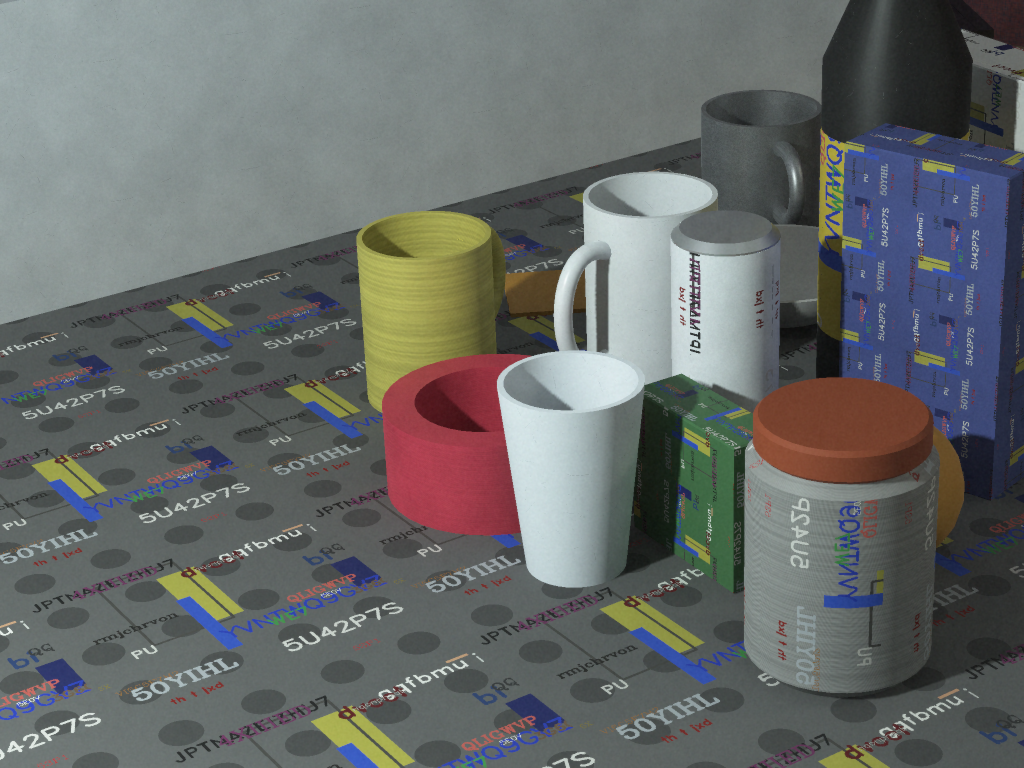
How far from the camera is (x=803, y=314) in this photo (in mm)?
1262

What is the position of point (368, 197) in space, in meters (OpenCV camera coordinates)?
(-0.103, -0.134, 1.590)

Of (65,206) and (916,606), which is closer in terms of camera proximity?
(916,606)

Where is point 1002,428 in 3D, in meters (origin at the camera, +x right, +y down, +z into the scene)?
(0.239, 0.022, 1.082)

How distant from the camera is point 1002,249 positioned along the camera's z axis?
1.038m

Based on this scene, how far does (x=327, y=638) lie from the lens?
3.285 feet

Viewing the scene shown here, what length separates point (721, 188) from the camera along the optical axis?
141.5 centimetres

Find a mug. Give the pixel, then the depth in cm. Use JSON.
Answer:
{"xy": [764, 154], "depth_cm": 139.3}

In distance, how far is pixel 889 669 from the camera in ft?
3.062

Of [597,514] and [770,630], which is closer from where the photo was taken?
[770,630]

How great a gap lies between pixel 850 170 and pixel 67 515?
0.426m

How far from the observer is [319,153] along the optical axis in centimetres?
155.4

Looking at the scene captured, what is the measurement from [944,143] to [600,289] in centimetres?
20.9

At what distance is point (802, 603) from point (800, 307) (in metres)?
0.363

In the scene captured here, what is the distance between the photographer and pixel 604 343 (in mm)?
1198

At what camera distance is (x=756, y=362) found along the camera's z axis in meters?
1.081

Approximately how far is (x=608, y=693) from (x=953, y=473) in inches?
7.70

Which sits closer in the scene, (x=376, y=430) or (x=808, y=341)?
(x=376, y=430)
